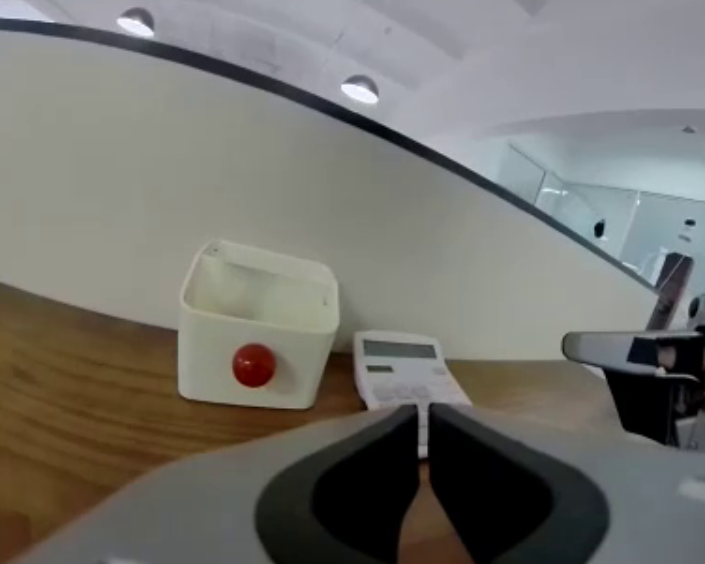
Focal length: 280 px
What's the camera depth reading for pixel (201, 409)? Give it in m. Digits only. 0.217
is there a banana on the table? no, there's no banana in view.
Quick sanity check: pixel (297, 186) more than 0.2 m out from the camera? yep
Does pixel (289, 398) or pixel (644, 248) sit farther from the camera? pixel (644, 248)
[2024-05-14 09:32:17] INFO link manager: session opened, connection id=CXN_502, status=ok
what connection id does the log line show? the connection id is CXN_502.
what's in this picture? a gripper's view of a wooden surface with an open white box that has a red round knob on its front, next to a white calculator, in front of a pale partition.
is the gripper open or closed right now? closed, or very nearly
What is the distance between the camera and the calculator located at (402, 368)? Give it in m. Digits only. 0.302
